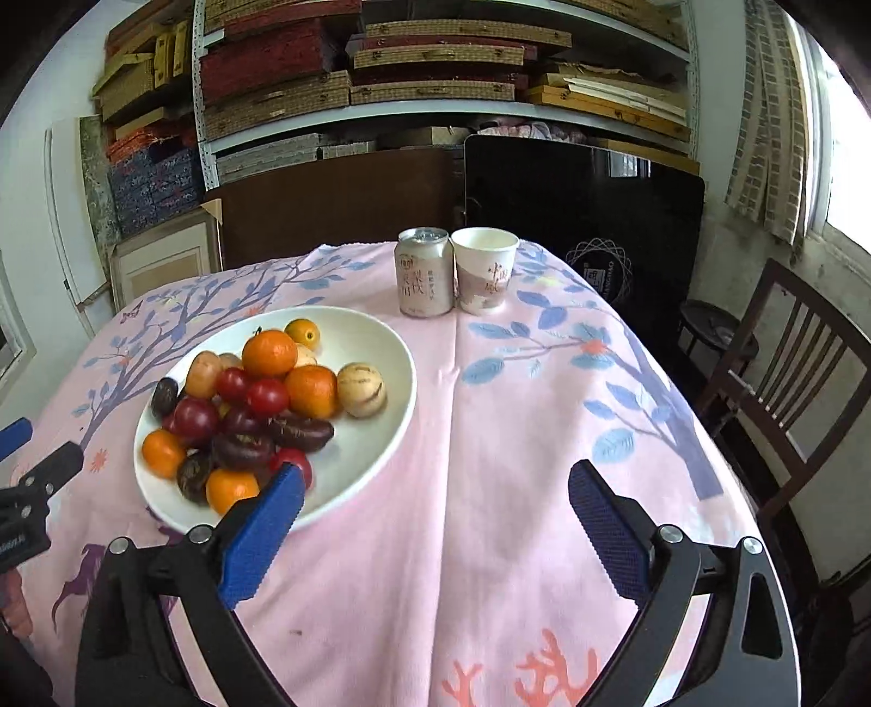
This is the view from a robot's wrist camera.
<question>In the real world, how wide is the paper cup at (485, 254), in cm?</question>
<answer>5.9</answer>
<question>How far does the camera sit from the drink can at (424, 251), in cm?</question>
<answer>32.6</answer>
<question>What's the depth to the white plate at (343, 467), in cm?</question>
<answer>21.9</answer>
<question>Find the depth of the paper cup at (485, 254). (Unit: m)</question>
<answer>0.315</answer>
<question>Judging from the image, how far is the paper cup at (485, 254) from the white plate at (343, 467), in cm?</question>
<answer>23.4</answer>
